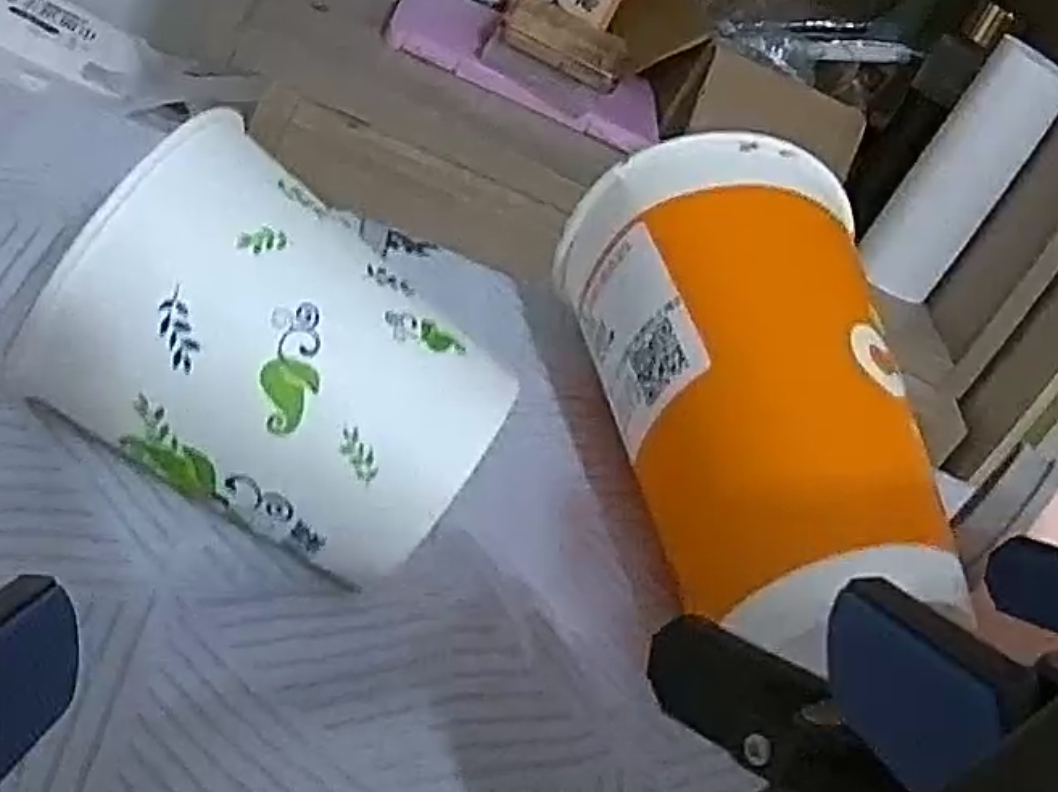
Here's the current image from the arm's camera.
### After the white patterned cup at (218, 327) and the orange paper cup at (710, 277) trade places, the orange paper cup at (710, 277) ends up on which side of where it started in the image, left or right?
Left

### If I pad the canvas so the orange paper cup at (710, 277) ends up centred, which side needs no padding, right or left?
Left

